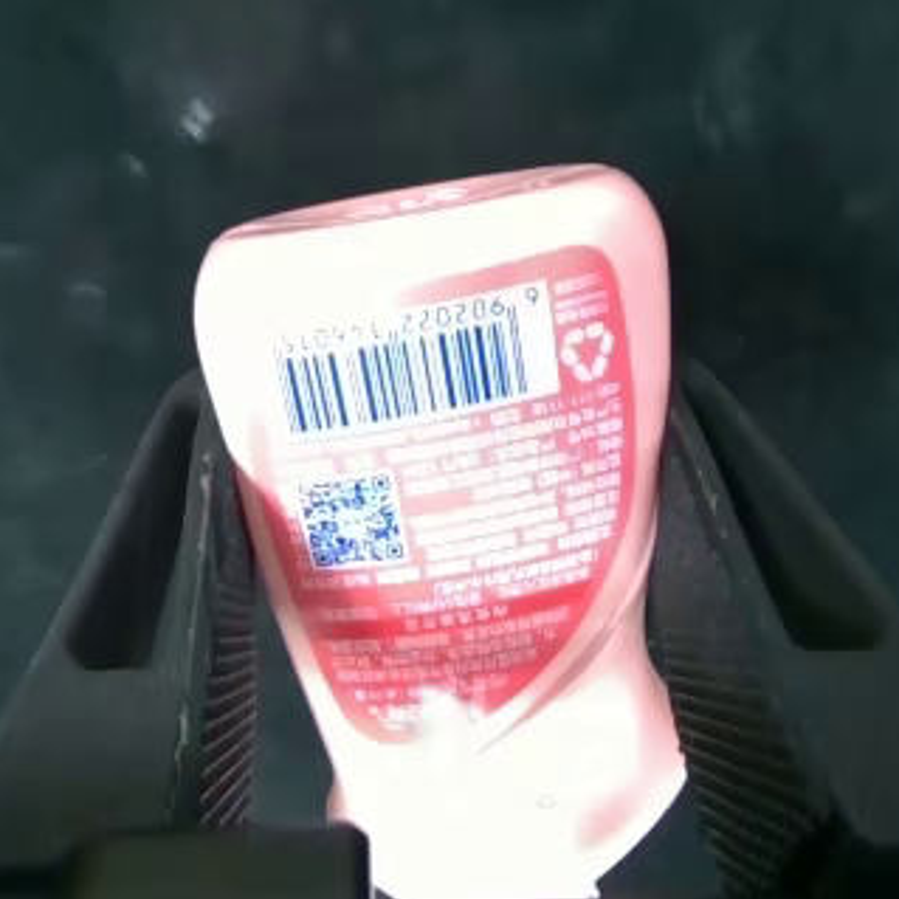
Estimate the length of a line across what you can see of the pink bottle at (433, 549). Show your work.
Physical span ≈ 4.6 cm
Endpoints: (262, 572), (656, 521)
Span in pixels = √((656 - 262)² + (572 - 521)²) = 397 px
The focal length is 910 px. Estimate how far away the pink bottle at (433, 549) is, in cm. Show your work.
Depth = focal length · physical span / span in pixels = 910 · 4.6 / 397 = 10.5 cm
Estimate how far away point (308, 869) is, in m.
0.06
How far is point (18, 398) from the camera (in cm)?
13.2
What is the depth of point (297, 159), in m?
0.12
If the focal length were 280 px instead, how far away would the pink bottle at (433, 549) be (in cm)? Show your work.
Depth = focal length · physical span / span in pixels = 280 · 4.6 / 397 = 3.2 cm
